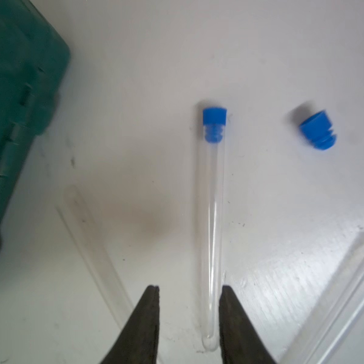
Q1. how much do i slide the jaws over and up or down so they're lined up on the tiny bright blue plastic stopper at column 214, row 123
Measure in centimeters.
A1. 1.7 centimeters right; 6.0 centimeters up

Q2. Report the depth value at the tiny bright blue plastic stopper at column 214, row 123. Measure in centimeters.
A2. 13.4 centimeters

